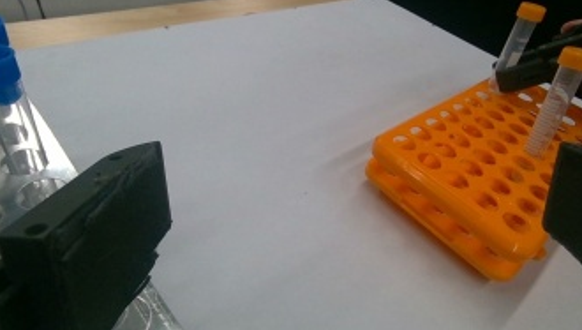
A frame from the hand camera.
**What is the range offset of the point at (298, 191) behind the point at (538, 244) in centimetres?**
6.7 cm.

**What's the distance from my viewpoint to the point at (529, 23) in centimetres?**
Roughly 30.8 cm.

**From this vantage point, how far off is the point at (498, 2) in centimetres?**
Its depth is about 103.8 cm.

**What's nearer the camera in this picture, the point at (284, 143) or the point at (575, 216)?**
The point at (575, 216) is nearer the lens.

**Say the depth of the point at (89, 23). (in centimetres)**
Close to 46.5 cm.

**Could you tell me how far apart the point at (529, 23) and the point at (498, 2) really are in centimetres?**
It's about 89.8 cm.

